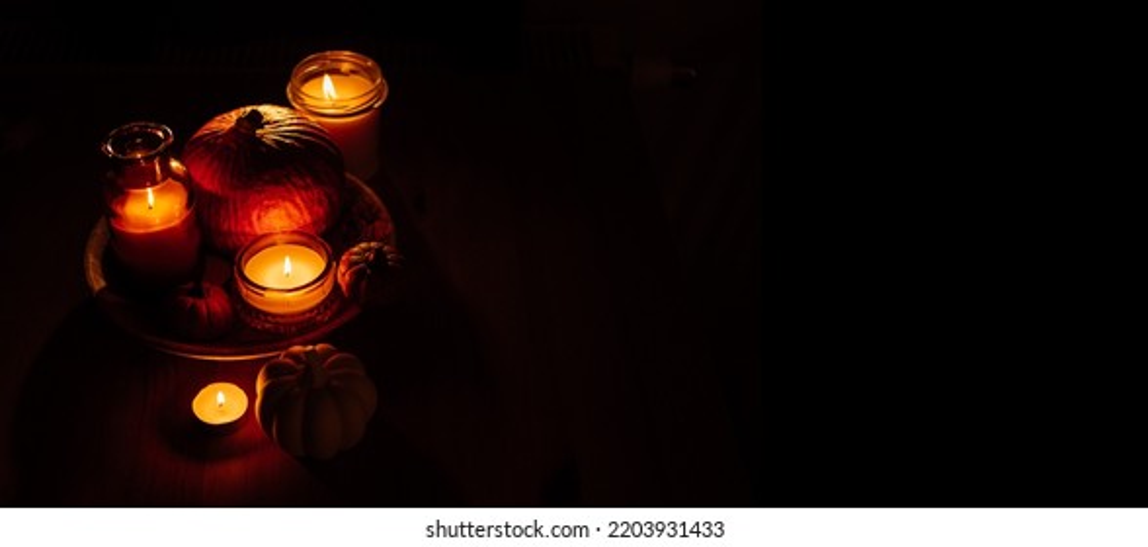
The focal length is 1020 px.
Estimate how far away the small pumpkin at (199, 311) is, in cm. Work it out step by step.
Edge pixels: (165, 310), (234, 310)
True span ≈ 5.2 cm
Span in pixels = 234 − 165 = 69 px
Depth = focal length × true span ÷ span in pixels = 1020 × 5.2 ÷ 69 = 76.9 cm
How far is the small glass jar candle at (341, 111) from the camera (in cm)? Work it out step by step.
Edge pixels: (358, 53), (358, 177)
True span ≈ 11.5 cm
Span in pixels = 177 − 53 = 124 px
Depth = focal length × true span ÷ span in pixels = 1020 × 11.5 ÷ 124 = 94.6 cm
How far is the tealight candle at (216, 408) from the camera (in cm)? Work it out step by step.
Edge pixels: (190, 405), (249, 405)
True span ≈ 4.5 cm
Span in pixels = 249 − 190 = 59 px
Depth = focal length × true span ÷ span in pixels = 1020 × 4.5 ÷ 59 = 77.8 cm
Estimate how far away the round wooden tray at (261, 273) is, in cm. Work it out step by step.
Edge pixels: (89, 287), (395, 230)
True span ≈ 24.5 cm
Span in pixels = √((395 − 89)² + (287 − 230)²) = 311 px
Depth = focal length × true span ÷ span in pixels = 1020 × 24.5 ÷ 311 = 80.4 cm
